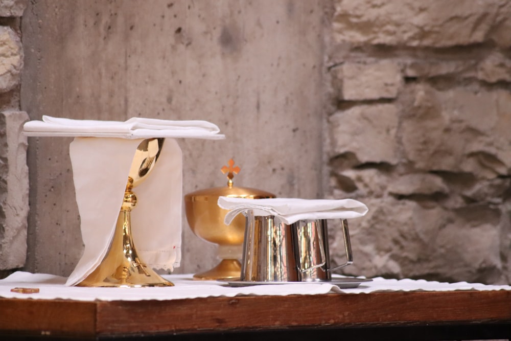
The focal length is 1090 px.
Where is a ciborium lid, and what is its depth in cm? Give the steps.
Location: (227, 189)
Opposite edges: (184, 196), (273, 194)
Apparent size = sqrt((273 - 184)^2 + (196 - 194)^2) = 89 px
True size: about 13.3 cm
Depth = focal length * true size / apparent size = 1090 * 13.3 / 89 = 162.9 cm
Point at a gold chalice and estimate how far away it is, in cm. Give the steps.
Location: (122, 241)
Opposite edges: (118, 286), (148, 138)
Apparent size = sqrt((148 - 118)^2 + (286 - 138)^2) = 151 px
True size: about 20.2 cm
Depth = focal length * true size / apparent size = 1090 * 20.2 / 151 = 145.8 cm
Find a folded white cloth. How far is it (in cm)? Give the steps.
Location: (121, 128)
Opposite edges: (23, 126), (224, 135)
Apparent size = sqrt((224 - 23)^2 + (135 - 126)^2) = 201 px
True size: about 26.7 cm
Depth = focal length * true size / apparent size = 1090 * 26.7 / 201 = 144.8 cm
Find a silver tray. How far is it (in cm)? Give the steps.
Location: (333, 281)
Opposite edges: (218, 280), (371, 280)
Apparent size = 371 - 218 = 153 px
True size: about 20.2 cm
Depth = focal length * true size / apparent size = 1090 * 20.2 / 153 = 143.9 cm
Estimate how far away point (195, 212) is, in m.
1.62
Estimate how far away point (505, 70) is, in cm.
187.7
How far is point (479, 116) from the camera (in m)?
1.87
